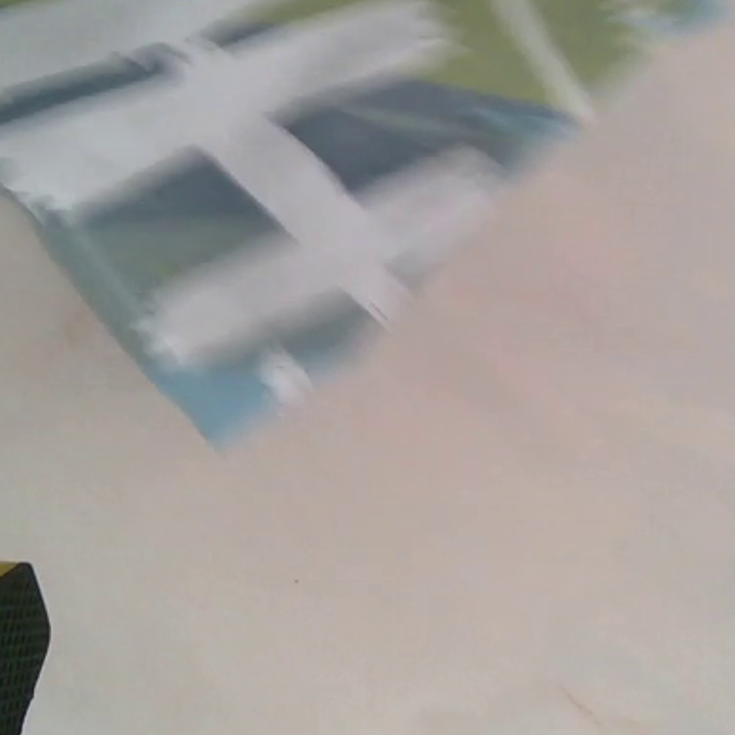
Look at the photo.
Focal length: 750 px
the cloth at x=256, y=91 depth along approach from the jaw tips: 11.0 cm
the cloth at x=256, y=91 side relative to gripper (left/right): Left
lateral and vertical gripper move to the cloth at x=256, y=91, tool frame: Left: 3.5 cm, up: 4.5 cm
